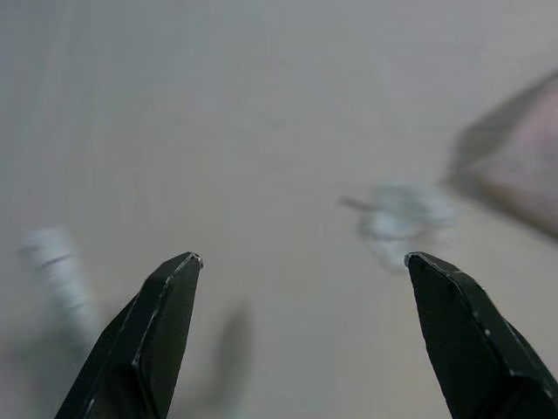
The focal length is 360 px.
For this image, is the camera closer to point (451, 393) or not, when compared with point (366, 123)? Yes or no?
Yes
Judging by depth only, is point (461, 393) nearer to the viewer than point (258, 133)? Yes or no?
Yes
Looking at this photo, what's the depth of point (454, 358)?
Approx. 79 mm
